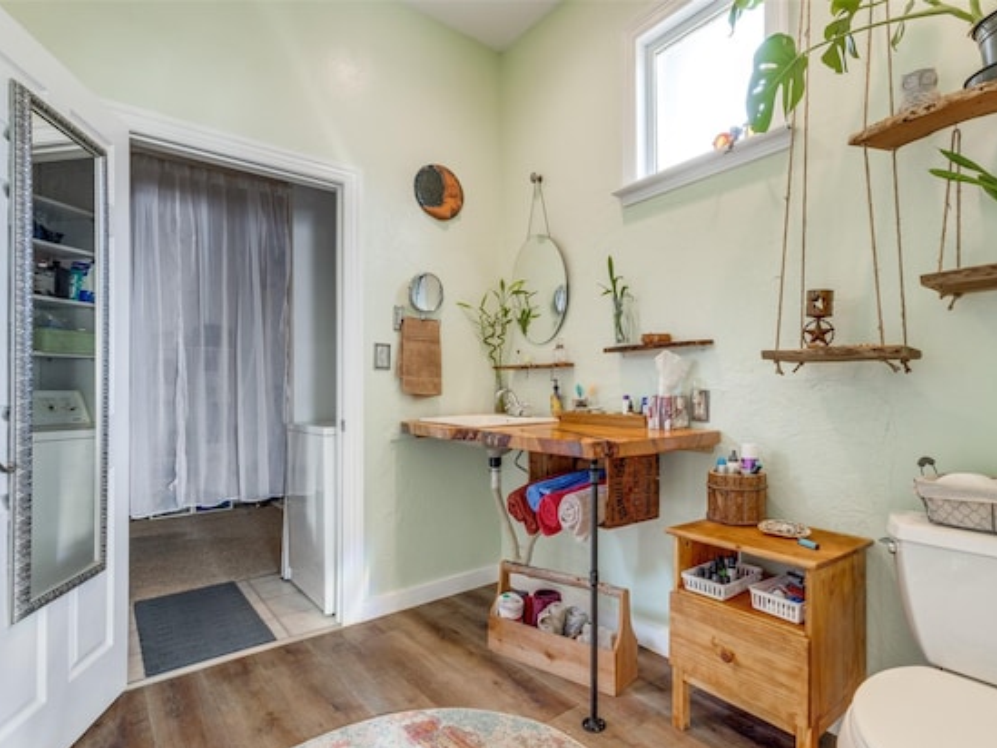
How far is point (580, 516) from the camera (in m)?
1.94
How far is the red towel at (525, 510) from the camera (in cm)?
211.9
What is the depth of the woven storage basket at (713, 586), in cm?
165.8
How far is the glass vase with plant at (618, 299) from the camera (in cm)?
230.9
